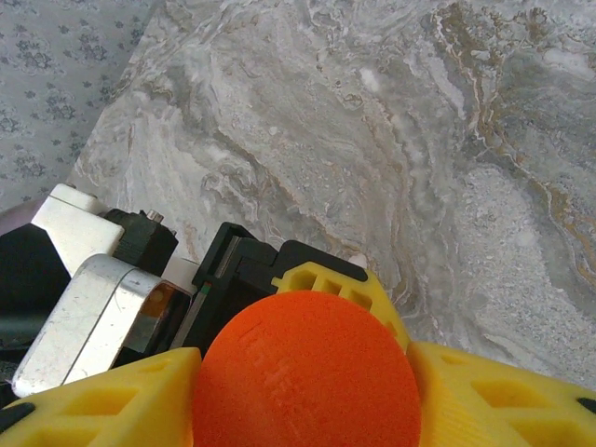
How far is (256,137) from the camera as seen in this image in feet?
1.348

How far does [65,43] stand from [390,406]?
72.1cm

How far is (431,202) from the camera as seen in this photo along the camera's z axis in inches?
11.67

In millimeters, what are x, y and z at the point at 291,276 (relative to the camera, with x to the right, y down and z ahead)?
(-3, 20, 139)

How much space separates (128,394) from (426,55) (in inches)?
13.80

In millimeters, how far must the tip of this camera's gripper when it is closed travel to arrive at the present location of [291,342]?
19

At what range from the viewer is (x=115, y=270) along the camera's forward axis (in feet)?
0.351

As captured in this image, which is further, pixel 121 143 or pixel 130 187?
pixel 121 143

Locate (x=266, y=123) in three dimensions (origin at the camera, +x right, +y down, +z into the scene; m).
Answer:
(-0.036, -0.113, 0.408)

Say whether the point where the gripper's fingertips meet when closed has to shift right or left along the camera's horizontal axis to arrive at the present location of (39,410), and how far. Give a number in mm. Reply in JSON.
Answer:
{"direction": "left", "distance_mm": 46}

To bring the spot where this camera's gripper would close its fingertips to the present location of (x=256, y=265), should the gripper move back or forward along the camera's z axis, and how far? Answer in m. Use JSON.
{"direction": "forward", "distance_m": 0.059}

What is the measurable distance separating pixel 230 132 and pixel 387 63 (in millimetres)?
194

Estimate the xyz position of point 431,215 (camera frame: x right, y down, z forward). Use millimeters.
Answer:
(107, -7, 294)

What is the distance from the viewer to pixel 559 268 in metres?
0.243

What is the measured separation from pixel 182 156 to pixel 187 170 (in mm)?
25

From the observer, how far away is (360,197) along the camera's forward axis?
1.082ft

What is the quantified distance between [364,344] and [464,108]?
0.282m

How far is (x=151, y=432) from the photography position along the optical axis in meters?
0.066

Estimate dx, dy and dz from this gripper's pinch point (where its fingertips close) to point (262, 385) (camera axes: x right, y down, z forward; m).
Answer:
(-0.009, -0.002, -0.019)

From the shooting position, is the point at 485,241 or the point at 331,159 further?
the point at 331,159

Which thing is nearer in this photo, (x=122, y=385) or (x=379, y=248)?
(x=122, y=385)

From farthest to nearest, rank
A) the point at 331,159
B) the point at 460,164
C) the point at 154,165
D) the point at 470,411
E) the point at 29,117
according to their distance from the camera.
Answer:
the point at 29,117
the point at 154,165
the point at 331,159
the point at 460,164
the point at 470,411

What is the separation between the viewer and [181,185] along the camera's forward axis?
45.8cm

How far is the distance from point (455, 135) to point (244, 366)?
28.2 cm

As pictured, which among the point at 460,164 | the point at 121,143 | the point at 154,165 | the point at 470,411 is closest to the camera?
the point at 470,411

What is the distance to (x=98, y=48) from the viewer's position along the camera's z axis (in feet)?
2.014

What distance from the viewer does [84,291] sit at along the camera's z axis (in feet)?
0.341
